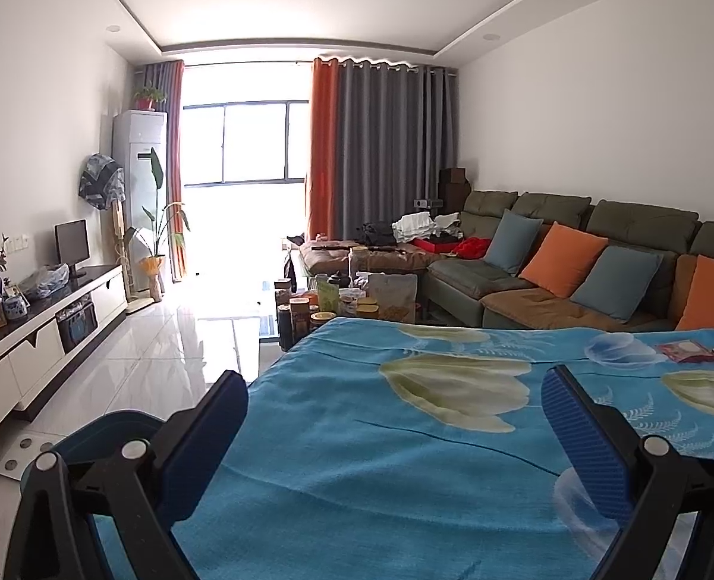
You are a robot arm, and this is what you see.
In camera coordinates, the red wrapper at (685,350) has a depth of 33.4 centimetres.
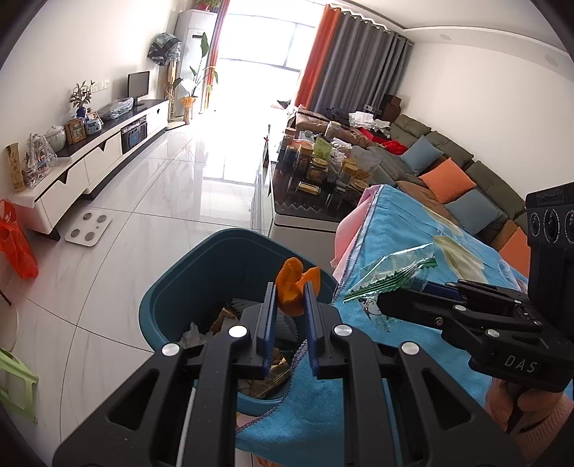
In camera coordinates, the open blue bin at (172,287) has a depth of 22.2 centimetres.
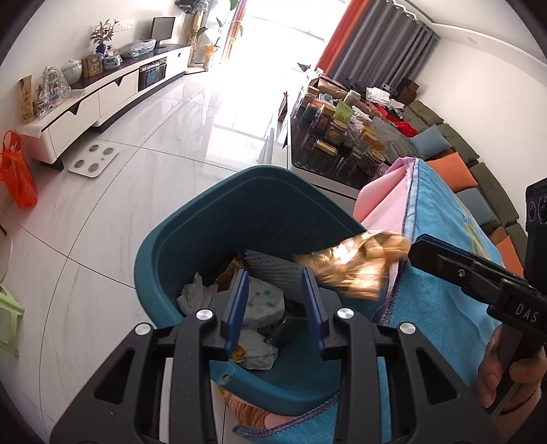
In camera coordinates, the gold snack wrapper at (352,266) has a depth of 15.2 centimetres.
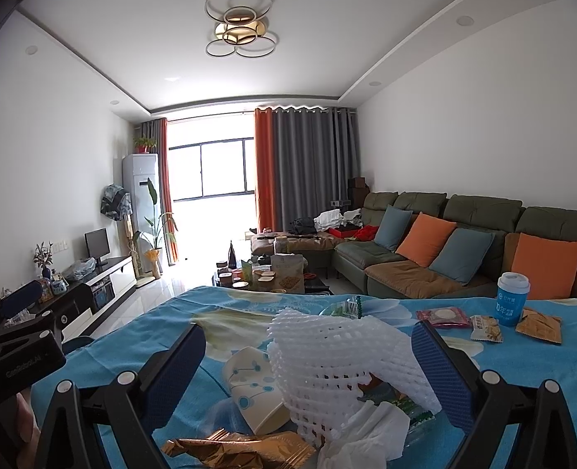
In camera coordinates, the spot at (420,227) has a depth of 178.8 centimetres.
